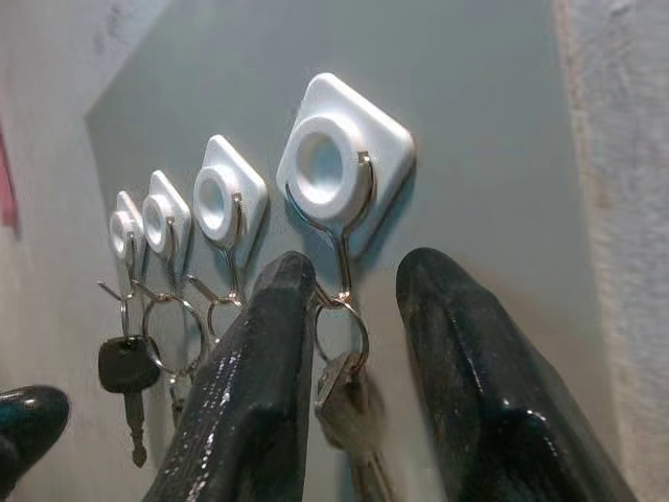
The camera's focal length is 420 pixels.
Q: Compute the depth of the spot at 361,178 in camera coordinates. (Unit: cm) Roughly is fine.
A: 11 centimeters.
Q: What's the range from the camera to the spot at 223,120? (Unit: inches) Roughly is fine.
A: Approximately 7 inches.
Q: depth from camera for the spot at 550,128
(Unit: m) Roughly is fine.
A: Maybe 0.08 meters.
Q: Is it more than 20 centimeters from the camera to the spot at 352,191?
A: No.
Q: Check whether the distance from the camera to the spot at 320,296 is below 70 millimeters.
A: No.
